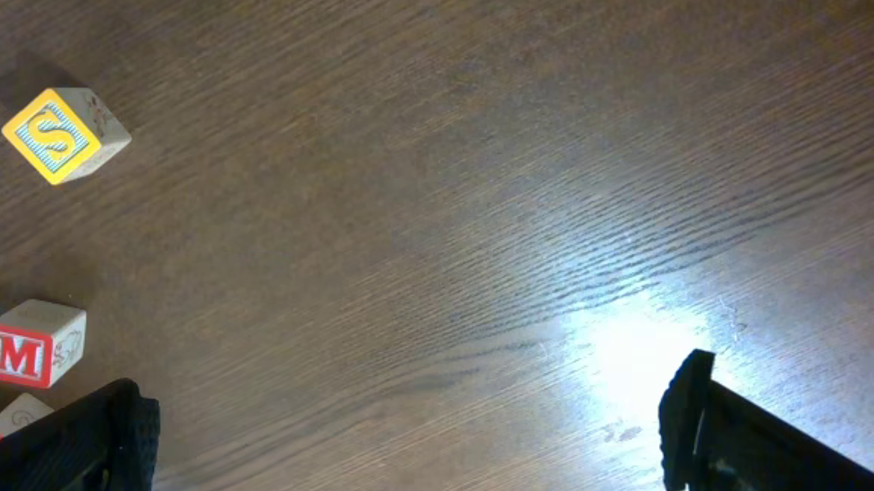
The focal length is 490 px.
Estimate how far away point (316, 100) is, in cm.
23.7
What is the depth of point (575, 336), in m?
0.280
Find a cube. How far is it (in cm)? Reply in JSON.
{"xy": [65, 133], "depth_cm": 20.5}
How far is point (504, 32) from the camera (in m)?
0.233
